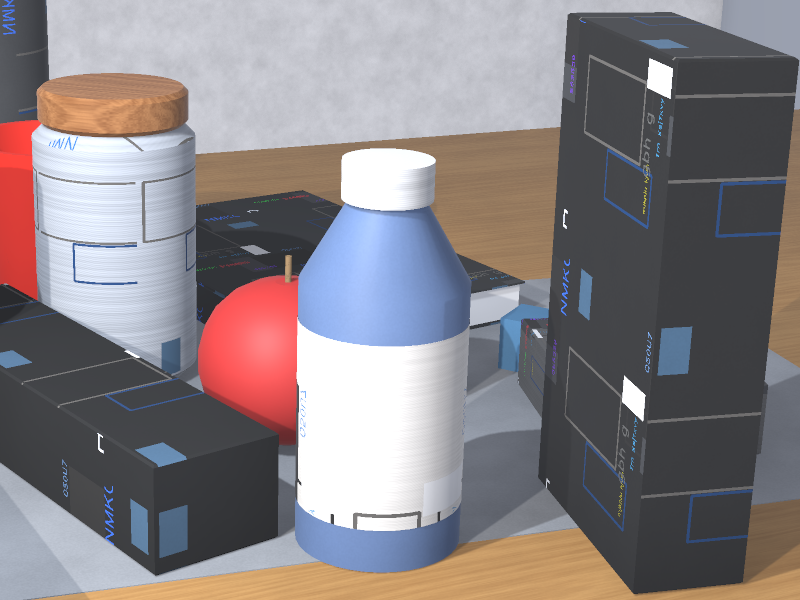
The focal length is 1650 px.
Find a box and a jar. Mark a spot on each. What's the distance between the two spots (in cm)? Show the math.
Box: at (663, 290), depth ≈ 49.9 cm
Jar: at (118, 211), depth ≈ 65.4 cm
Offset across the image ≈ 19.4 cm
Depth offset = 65.4 − 49.9 = 15.5 cm
Distance = √(offset across the image² + depth offset²) = √(19.4² + 15.5²) = 24.8 cm
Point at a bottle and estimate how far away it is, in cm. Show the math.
Pixel: (381, 374)
Edge pixels: (372, 571), (390, 148)
Span in pixels = √((390 − 372)² + (571 − 148)²) = 423 px
Physical span ≈ 13.8 cm
Depth = focal length × physical span ÷ span in pixels = 1650 × 13.8 ÷ 423 = 53.8 cm
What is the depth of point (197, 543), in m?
0.539
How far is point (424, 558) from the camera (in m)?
0.544
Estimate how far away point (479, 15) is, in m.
4.340
